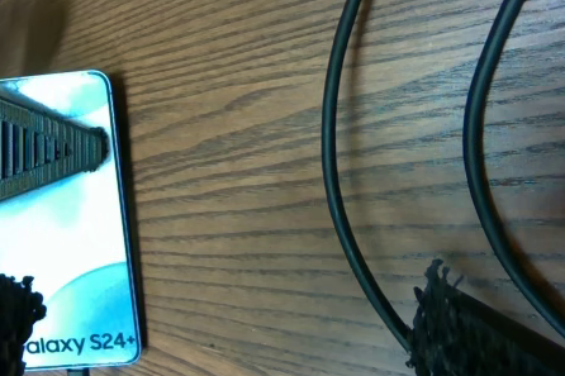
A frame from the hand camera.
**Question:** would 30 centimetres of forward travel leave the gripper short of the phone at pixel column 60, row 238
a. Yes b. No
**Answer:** b

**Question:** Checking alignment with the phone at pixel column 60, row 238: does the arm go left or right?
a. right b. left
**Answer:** b

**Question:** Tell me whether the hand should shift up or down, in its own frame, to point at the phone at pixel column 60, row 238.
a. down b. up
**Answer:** a

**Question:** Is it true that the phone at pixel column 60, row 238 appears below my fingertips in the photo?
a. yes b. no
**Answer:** b

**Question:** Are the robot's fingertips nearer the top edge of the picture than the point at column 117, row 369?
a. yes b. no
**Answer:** a

